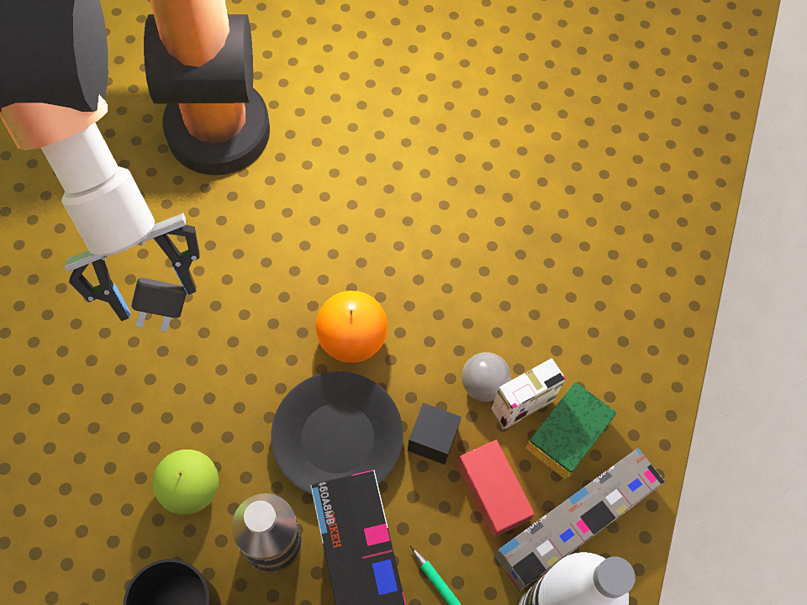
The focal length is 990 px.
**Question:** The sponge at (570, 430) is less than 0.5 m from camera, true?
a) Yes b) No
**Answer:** b) No

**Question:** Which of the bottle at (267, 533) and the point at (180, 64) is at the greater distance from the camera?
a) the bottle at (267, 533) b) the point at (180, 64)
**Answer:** b) the point at (180, 64)

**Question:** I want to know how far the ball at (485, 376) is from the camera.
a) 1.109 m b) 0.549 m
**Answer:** a) 1.109 m

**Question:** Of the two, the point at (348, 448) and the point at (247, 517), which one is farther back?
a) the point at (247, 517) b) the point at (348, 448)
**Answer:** b) the point at (348, 448)

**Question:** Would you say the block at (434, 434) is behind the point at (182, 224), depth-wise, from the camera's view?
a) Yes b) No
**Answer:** a) Yes

